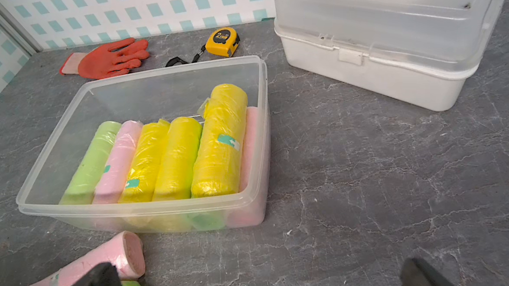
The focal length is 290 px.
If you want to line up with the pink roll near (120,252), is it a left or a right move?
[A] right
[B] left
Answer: [B] left
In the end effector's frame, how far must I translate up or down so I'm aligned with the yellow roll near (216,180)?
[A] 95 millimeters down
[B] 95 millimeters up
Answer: [A] 95 millimeters down
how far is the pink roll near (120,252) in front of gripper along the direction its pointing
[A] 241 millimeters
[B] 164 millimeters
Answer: [B] 164 millimeters
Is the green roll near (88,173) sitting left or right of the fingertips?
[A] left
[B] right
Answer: [A] left
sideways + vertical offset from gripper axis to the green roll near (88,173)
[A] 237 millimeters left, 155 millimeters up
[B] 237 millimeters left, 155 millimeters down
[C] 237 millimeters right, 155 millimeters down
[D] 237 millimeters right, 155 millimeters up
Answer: [B] 237 millimeters left, 155 millimeters down
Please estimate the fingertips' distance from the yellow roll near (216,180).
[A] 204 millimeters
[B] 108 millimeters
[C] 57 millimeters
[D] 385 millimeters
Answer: [A] 204 millimeters
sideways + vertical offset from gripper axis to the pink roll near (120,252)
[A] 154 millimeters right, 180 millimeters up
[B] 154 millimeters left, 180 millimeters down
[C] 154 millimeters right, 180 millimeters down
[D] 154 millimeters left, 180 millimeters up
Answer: [B] 154 millimeters left, 180 millimeters down
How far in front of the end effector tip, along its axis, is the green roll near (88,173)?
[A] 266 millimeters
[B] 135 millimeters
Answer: [A] 266 millimeters
